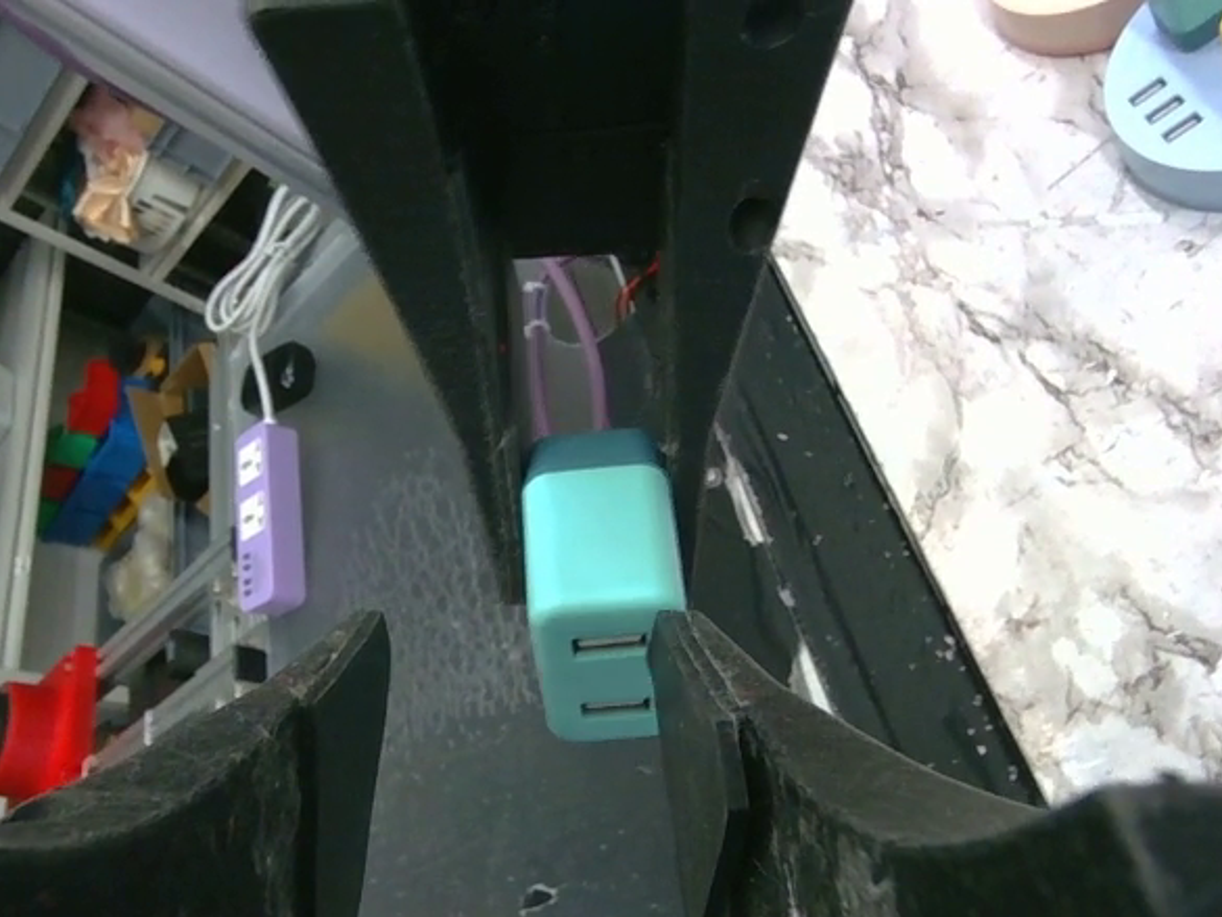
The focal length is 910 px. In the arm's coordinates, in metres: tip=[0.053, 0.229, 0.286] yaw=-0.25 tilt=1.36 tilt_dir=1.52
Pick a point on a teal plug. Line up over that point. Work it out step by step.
Teal plug: pixel (600, 521)
Going straight down, the gripper lands at: (525, 619)
Error right in the picture ~ 0.009 m
Error up in the picture ~ 0.018 m
Picture right, in the arm's axes = (cos(yaw), sin(yaw)) = (cos(-0.25), sin(-0.25)) = (0.969, -0.247)
Picture up, in the arm's axes = (-sin(yaw), cos(yaw)) = (0.247, 0.969)
Move = error right * picture right + error up * picture up = 0.009 * (0.969, -0.247) + 0.018 * (0.247, 0.969) = (0.013, 0.015) m
New position = tip + move = (0.053, 0.229) + (0.013, 0.015) = (0.066, 0.244) m
Distance to move = sqrt(0.013**2 + 0.015**2) = 0.01985 m
Already lined up (within 0.02 m)? 0.01985 < 0.02, so yes
